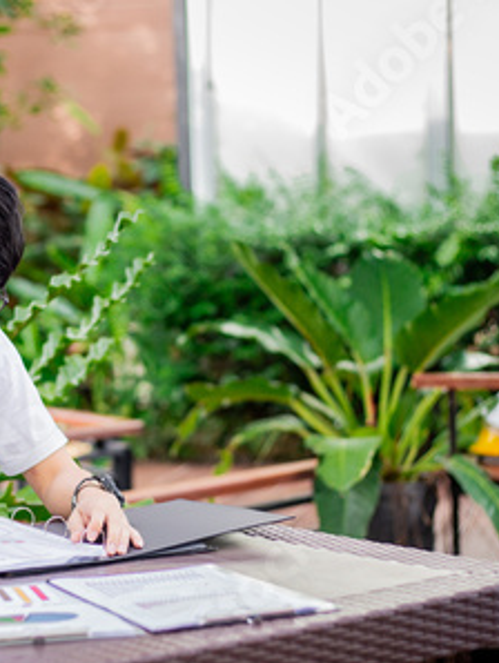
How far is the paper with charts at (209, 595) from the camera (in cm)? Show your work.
Edges: (51, 581), (332, 609)
True size ≈ 31.3 cm
Size in pixels = sqrt((332 - 51)^2 + (609 - 581)^2) = 282 px
Focal length ≈ 1260 px
Depth = focal length * true size / size in pixels = 1260 * 31.3 / 282 = 139.9 cm
